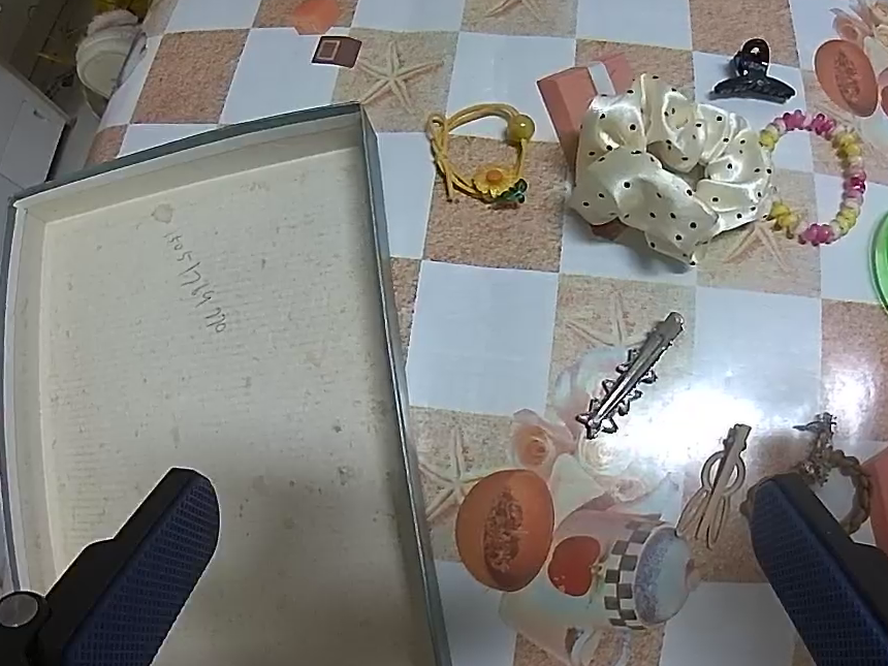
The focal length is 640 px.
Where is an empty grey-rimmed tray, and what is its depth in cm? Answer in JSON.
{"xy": [380, 312], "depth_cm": 28.5}
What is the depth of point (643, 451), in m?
0.26
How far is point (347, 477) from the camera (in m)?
0.27
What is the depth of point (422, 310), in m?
0.29
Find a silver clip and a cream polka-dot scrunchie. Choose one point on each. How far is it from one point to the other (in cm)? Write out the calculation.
Silver clip: pixel (630, 387), depth ≈ 27.2 cm
Cream polka-dot scrunchie: pixel (666, 176), depth ≈ 24.4 cm
Gap across the image ≈ 8.9 cm
Depth gap = 27.2 - 24.4 = 2.8 cm
Total distance = √(gap across the image² + depth gap²) = √(8.9² + 2.8²) = 9.3 cm
